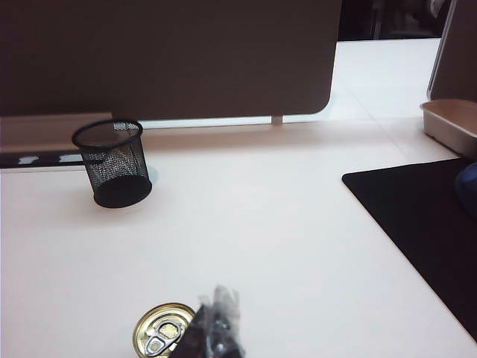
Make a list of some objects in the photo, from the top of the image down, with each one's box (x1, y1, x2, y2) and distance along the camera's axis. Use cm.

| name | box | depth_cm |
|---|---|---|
| beige tray | [420, 99, 477, 160] | 56.2 |
| black mesh pen holder | [72, 119, 152, 208] | 43.9 |
| black mat | [343, 159, 477, 341] | 46.0 |
| gold tin can | [133, 303, 195, 358] | 27.8 |

